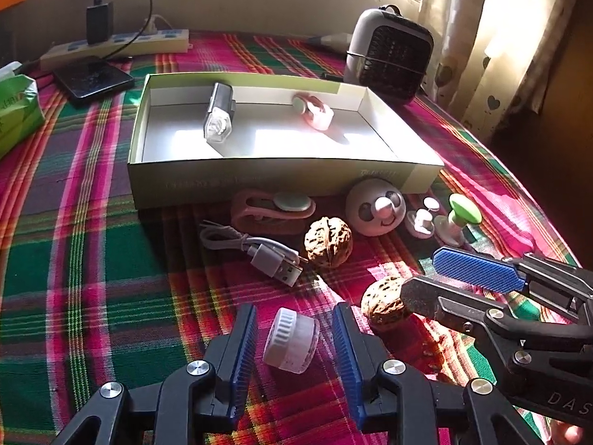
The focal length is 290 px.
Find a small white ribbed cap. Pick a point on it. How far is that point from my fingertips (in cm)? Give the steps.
Where the fingertips would meet: pixel (293, 313), depth ≈ 13.1 cm
Small white ribbed cap: pixel (291, 340), depth ≈ 11.6 cm
Forward = object depth - fingertip depth = 11.6 - 13.1 = -1.5 cm
Right of the fingertips ≈ -0.1 cm
Down from the fingertips ≈ 0.8 cm
Distance = √(forward² + right² + down²) = √((-1.5)² + (-0.1)² + 0.8²) = 1.7 cm
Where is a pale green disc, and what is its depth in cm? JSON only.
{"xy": [291, 205], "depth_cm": 17.2}
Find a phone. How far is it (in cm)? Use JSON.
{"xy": [94, 77], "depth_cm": 25.9}
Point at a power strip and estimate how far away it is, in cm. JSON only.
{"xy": [118, 45], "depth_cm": 31.4}
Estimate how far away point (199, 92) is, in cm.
25.3
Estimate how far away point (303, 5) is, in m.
0.496
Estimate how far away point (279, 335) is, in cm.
11.6
